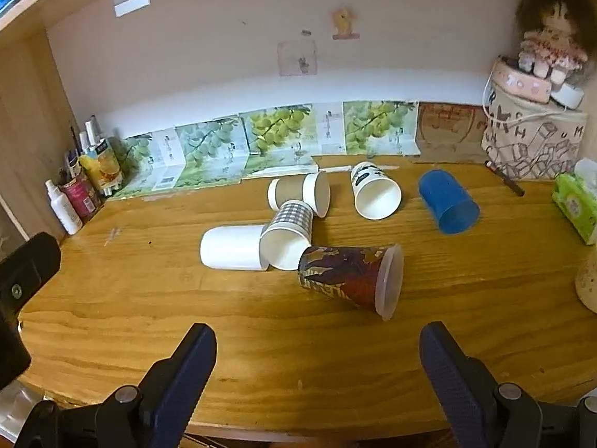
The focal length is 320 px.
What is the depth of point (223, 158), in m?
0.674
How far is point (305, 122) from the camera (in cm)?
62.5
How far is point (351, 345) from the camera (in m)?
0.354
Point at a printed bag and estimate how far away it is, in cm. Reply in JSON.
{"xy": [532, 135], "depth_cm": 47.5}
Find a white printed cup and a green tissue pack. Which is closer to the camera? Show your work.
White printed cup: pixel (374, 191), depth ≈ 47.8 cm
Green tissue pack: pixel (585, 206), depth ≈ 40.1 cm
Compare the depths: 40.1 < 47.8
Answer: green tissue pack
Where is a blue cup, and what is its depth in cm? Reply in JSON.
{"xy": [449, 201], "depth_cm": 43.4}
